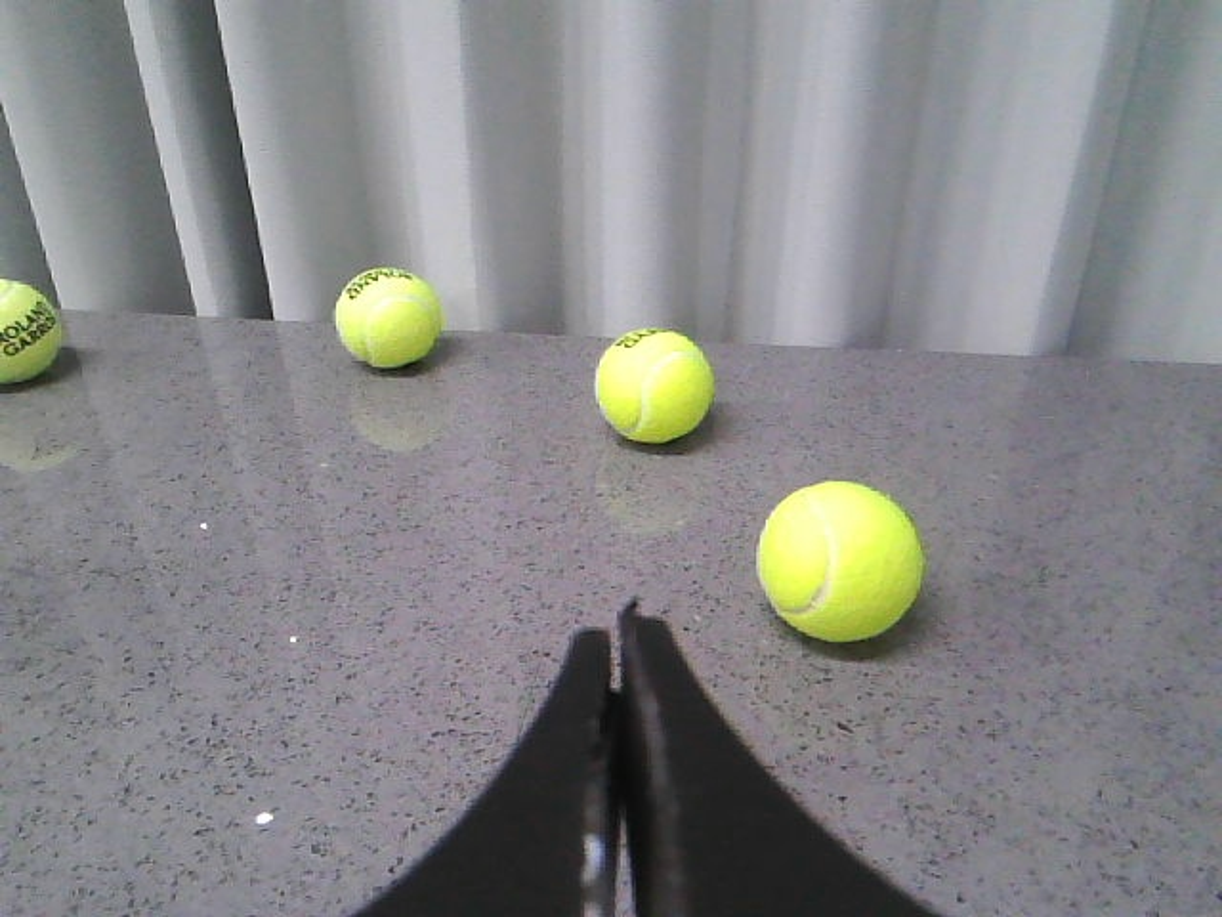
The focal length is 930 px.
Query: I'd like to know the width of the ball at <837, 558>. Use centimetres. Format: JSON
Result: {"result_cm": 6.6}
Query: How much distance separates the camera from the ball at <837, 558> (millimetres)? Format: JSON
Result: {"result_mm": 365}
